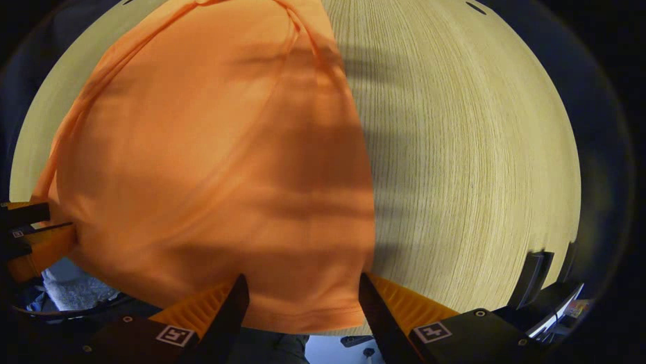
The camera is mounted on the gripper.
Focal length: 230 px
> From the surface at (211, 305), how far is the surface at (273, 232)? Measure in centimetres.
It comes to 6.2 cm.
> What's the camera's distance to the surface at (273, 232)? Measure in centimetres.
Estimated at 12.9 cm.
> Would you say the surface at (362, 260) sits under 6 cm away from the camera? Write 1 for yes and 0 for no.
0
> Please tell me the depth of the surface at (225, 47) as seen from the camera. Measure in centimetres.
Somewhere near 13.8 cm.
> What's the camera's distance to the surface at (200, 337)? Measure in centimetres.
Roughly 6.1 cm from the viewpoint.
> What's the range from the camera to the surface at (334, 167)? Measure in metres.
Approximately 0.137 m.
